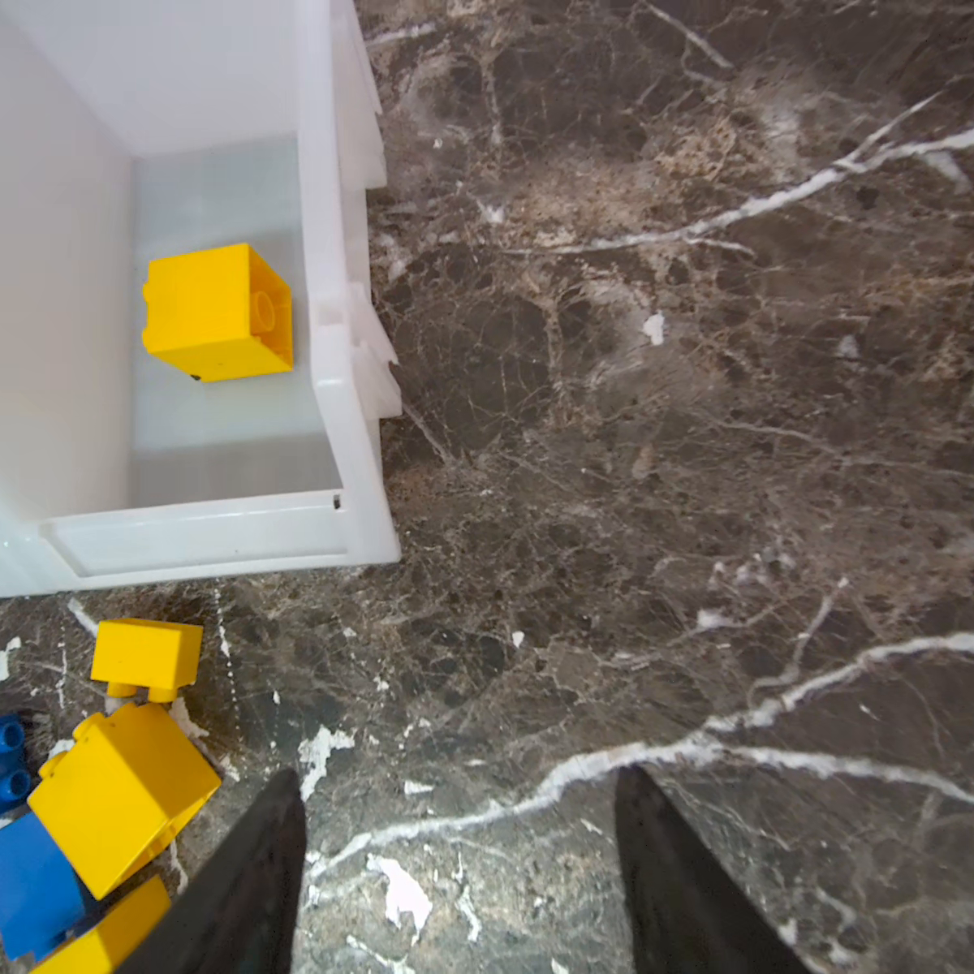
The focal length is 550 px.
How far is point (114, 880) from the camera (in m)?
0.168
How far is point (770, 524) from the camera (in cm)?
19.3
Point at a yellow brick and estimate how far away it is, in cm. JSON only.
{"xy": [144, 654], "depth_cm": 19.3}
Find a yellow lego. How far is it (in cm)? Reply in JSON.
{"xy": [220, 302], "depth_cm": 18.5}
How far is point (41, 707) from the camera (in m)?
0.211
